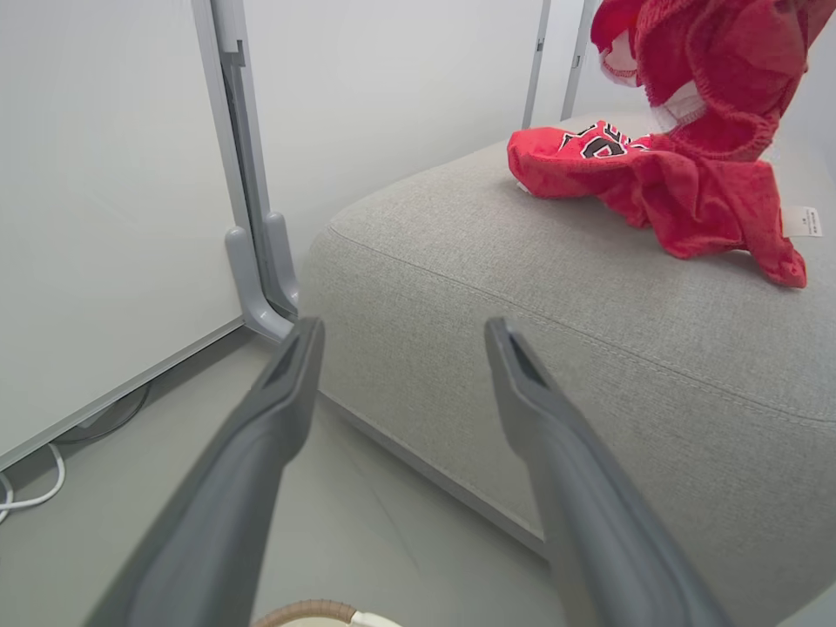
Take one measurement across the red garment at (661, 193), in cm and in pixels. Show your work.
Physical span ≈ 25.4 cm
Endpoints: (508, 151), (781, 226)
Span in the image = √((781 - 508)² + (226 - 151)²) = 283 px
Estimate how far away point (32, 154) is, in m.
0.436
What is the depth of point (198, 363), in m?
0.765
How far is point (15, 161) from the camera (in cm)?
42.5
